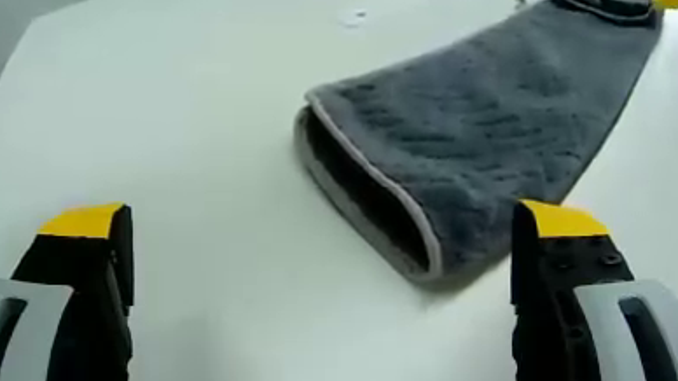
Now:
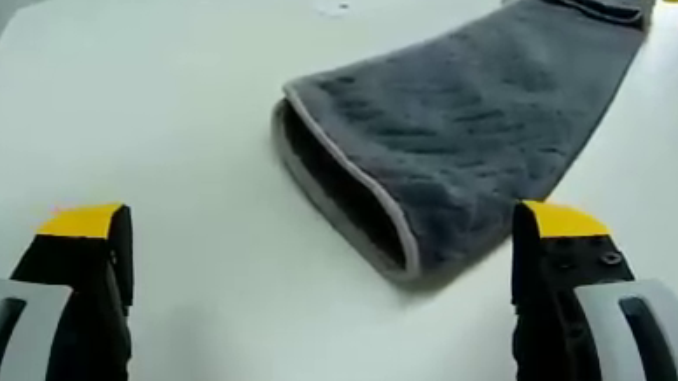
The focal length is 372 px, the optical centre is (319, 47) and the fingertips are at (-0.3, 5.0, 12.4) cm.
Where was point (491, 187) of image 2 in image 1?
[510, 190]
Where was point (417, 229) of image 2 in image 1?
[439, 231]
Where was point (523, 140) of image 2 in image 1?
[539, 144]
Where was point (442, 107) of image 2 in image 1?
[461, 112]
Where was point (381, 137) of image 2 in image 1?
[403, 143]
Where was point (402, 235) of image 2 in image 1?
[426, 237]
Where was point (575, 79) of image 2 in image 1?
[589, 83]
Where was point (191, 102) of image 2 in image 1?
[211, 110]
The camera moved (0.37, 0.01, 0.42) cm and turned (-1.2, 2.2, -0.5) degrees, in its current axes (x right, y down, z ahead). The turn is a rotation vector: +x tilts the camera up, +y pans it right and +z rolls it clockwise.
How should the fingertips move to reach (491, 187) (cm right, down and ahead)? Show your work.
In image 1: (510, 190)
Lens distortion: too large to triangulate
Depth ≈ 16.3 cm
Right of the camera ≈ 8.7 cm
Down from the camera ≈ 7.1 cm
From the fingertips = (right, down, depth) - fingertips = (8.7, 7.1, 16.3) - (-0.3, 5.0, 12.4) = (9.0, 2.1, 3.9) cm
Is that point where the fingertips would close? no
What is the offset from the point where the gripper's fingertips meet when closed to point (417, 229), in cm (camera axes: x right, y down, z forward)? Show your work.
In image 1: (439, 231)
Lens distortion: too large to triangulate
Depth ≈ 13.8 cm
Right of the camera ≈ 4.1 cm
Down from the camera ≈ 7.6 cm
From the fingertips = (right, down, depth) - fingertips = (4.1, 7.6, 13.8) - (-0.3, 5.0, 12.4) = (4.4, 2.6, 1.4) cm
Is that point where the fingertips would close? no
